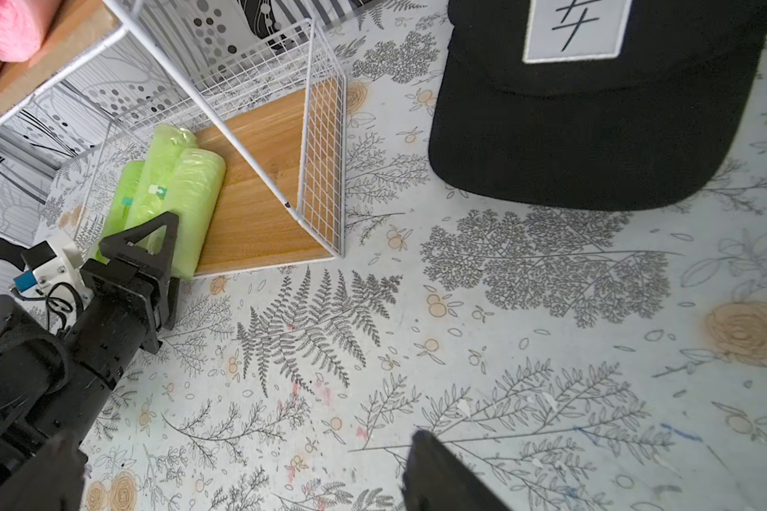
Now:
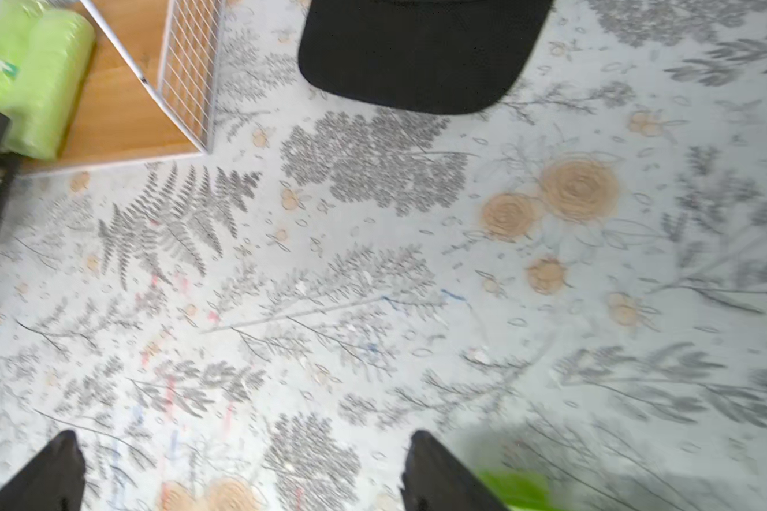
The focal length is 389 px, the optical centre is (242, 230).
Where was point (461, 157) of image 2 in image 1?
[657, 257]
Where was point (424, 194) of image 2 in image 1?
[612, 301]
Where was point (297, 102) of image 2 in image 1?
[433, 201]
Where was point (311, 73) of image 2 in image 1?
[447, 172]
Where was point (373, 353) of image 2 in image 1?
[573, 500]
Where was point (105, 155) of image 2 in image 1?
[241, 261]
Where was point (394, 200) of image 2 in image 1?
[571, 308]
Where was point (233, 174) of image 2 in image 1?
[370, 277]
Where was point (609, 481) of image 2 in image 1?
out of view
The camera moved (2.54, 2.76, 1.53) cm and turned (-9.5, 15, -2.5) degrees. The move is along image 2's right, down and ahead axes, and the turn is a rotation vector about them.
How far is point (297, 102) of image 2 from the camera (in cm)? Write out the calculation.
Match in image 1: (433, 201)
Lens distortion: small, but non-square pixels can throw off triangulation
Depth ≈ 32.2 cm
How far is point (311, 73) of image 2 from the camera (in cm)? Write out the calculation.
Match in image 1: (447, 172)
Lens distortion: small, but non-square pixels can throw off triangulation
Depth ≈ 30.9 cm
